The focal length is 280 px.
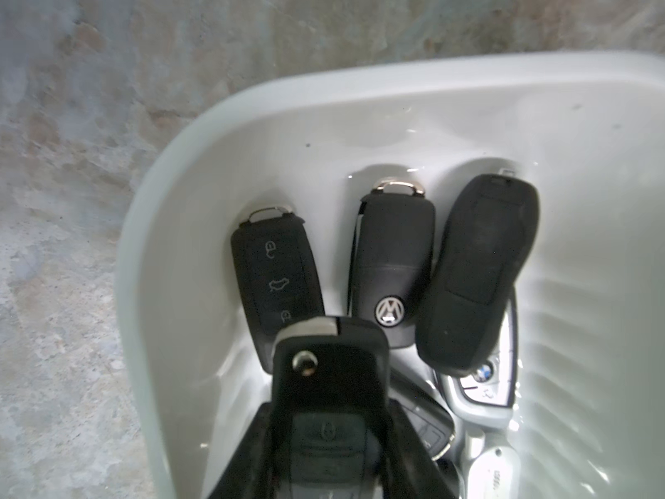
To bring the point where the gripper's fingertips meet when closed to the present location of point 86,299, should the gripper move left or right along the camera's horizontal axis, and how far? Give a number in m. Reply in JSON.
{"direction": "left", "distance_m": 0.114}

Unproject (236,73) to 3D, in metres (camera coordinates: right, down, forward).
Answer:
(-0.040, -0.068, 0.116)

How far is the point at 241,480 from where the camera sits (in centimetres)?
6.1

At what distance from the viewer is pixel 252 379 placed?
0.135m

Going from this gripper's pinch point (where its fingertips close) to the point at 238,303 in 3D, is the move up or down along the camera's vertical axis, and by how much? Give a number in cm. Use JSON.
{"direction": "up", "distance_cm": 2.9}

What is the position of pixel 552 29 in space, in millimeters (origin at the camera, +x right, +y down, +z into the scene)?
(93, -87, 121)

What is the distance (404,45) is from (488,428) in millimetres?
171

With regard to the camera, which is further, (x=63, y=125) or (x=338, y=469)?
(x=63, y=125)

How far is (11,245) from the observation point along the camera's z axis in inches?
4.81

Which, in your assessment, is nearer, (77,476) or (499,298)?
(499,298)

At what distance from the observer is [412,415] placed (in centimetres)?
13.0

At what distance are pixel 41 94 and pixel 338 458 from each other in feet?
0.557

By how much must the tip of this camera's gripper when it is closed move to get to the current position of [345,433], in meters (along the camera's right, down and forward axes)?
(0.005, -0.006, -0.021)

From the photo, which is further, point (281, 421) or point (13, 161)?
point (13, 161)

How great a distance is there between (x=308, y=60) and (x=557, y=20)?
106 mm

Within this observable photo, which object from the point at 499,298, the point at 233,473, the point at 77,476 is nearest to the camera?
the point at 233,473

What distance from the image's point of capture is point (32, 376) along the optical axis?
5.25 inches

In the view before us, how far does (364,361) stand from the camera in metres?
0.072

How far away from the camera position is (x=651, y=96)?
6.3cm

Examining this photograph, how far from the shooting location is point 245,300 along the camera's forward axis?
11.5cm

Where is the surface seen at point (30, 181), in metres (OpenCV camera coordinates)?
(-0.131, -0.028, 0.118)

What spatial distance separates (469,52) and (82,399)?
0.237m

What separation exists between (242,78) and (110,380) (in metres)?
0.149

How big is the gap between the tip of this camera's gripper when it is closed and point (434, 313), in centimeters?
5.4

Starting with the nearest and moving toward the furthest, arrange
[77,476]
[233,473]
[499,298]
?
[233,473], [499,298], [77,476]

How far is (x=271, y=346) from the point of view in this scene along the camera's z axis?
4.58 inches

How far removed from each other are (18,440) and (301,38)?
0.753ft
